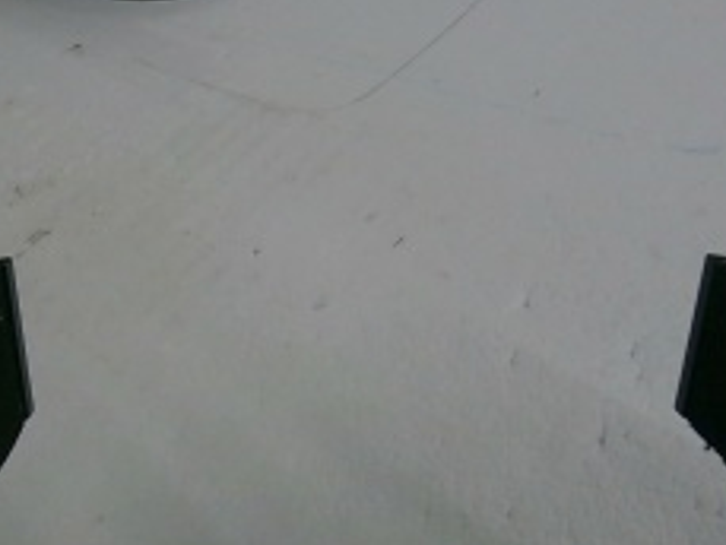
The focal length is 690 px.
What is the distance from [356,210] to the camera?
22.2 cm

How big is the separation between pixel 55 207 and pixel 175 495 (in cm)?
13.1

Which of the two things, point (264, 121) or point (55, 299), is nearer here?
point (55, 299)

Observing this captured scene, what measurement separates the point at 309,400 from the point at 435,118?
0.12 metres

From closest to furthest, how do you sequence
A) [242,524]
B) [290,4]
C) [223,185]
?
[242,524], [223,185], [290,4]

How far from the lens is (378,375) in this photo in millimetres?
178

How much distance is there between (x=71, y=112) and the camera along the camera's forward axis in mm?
288

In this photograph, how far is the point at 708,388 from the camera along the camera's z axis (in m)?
0.09

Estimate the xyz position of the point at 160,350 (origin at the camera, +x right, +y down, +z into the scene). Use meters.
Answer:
(-0.058, 0.022, 0.191)

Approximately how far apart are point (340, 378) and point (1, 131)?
0.674ft

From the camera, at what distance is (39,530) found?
0.514ft

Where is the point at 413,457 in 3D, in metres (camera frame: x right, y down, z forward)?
(0.011, 0.042, 0.162)

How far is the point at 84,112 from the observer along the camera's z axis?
28.6 centimetres

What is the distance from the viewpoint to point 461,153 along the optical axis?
9.31 inches

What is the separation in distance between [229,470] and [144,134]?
0.516 feet

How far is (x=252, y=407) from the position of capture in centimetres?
17.5

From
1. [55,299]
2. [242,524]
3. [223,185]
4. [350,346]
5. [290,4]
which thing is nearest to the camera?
[242,524]

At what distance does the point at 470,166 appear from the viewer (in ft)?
0.76

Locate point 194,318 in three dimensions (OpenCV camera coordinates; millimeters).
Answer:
(-49, 13, 197)

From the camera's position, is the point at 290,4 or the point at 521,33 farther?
the point at 290,4

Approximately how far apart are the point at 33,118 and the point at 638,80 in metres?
0.24

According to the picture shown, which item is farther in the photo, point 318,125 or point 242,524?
point 318,125

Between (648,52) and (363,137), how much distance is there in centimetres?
11.0
